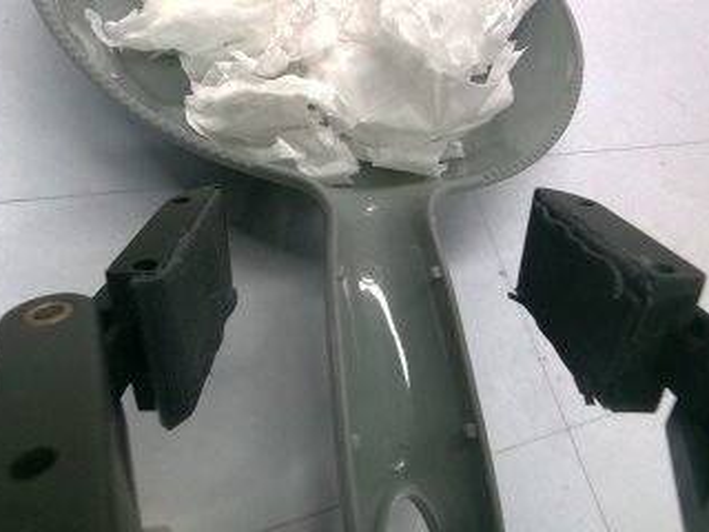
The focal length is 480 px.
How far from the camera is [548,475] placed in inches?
5.20

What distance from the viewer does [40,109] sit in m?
0.136

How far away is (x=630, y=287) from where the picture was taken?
0.070 meters

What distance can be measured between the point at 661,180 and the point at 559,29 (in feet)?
0.251

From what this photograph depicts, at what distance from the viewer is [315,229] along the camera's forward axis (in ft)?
0.474

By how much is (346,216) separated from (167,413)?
4.7 centimetres

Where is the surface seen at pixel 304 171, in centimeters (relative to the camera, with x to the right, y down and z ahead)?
(-1.1, -2.1, 10.7)

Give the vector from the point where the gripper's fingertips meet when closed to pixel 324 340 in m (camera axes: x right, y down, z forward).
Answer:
(-0.011, 0.025, 0.024)

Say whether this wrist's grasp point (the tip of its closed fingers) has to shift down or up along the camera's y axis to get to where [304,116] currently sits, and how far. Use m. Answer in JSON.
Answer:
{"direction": "up", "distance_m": 0.028}

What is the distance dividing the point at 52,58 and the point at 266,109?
0.090 metres

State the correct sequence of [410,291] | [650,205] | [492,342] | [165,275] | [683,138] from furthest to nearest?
[683,138] > [650,205] > [492,342] > [410,291] > [165,275]

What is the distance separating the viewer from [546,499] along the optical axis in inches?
5.09

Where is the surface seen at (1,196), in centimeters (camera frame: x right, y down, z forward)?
(-9.3, -1.8, 12.4)

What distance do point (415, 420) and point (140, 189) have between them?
10.2cm

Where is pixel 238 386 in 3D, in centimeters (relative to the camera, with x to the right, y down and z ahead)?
(-2.9, 3.0, 12.0)

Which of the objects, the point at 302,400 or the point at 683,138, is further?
the point at 683,138

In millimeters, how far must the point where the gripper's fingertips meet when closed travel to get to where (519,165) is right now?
48

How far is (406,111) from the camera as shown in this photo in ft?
0.355

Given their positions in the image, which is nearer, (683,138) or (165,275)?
(165,275)

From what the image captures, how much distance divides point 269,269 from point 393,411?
0.229 feet

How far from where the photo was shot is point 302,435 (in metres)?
0.120

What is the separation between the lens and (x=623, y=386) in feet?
0.239

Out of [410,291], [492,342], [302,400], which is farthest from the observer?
[492,342]

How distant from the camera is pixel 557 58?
0.162 metres

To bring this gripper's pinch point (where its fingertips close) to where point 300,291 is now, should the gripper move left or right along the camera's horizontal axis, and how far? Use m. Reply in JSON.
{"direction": "left", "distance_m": 0.019}

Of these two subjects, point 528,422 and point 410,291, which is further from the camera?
point 528,422

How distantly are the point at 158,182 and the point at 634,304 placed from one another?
12.2cm
